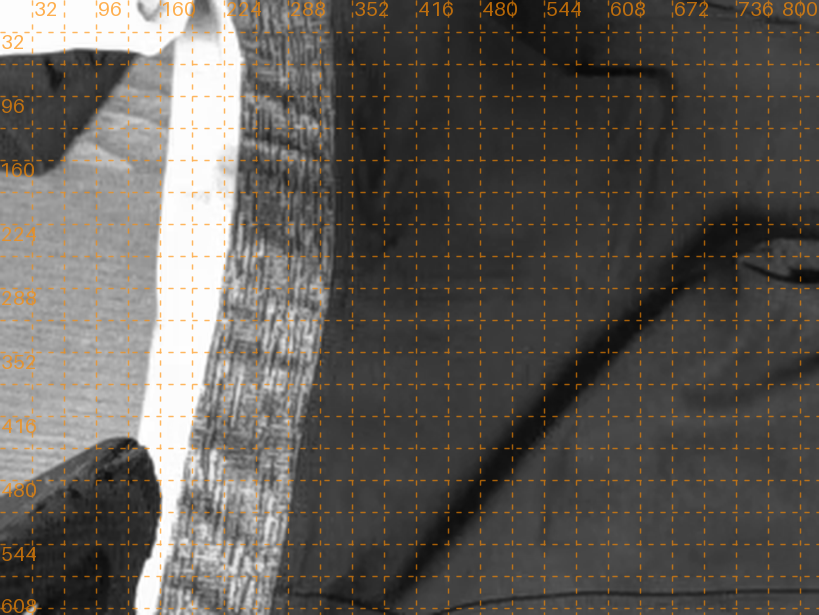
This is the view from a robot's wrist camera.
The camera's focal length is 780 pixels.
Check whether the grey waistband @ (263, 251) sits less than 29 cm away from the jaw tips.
Yep

